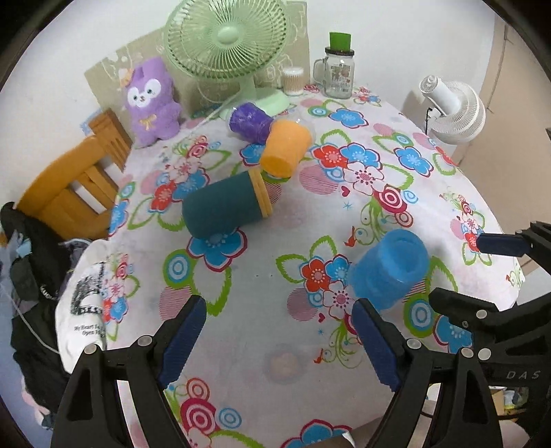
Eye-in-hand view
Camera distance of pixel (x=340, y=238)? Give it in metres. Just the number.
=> 0.26
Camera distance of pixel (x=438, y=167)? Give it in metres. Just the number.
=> 0.31
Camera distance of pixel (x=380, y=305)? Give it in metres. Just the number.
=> 0.20
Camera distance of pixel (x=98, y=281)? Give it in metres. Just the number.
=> 0.38
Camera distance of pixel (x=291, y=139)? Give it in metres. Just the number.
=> 0.28
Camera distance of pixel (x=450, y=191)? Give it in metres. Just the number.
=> 0.28
